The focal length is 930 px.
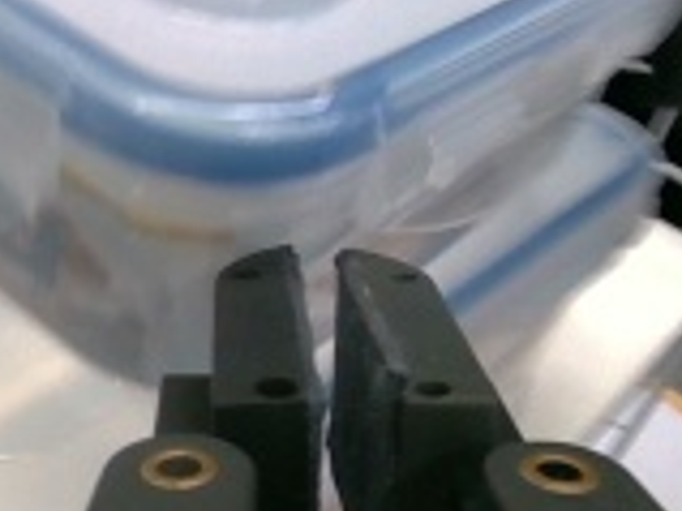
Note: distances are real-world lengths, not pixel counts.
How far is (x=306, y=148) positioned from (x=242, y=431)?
0.040m

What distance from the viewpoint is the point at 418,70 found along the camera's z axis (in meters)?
0.134

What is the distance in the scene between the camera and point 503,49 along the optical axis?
14.5cm

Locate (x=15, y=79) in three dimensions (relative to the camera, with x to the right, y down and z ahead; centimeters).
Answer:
(-4.1, -2.2, 11.6)

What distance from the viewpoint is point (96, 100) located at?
10.8 centimetres

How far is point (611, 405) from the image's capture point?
26.1cm

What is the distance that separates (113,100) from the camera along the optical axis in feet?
0.350

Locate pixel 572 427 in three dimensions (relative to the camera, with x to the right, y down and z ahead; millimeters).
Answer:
(61, 46, 251)

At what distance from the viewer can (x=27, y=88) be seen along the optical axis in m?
0.115

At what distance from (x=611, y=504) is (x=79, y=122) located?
73mm

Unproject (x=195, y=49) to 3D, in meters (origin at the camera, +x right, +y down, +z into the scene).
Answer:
(-0.018, -0.025, 0.114)

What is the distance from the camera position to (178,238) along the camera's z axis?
11.4cm

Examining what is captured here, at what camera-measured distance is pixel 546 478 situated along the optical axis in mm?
76

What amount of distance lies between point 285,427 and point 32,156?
0.065 meters

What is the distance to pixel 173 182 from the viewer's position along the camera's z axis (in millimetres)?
106
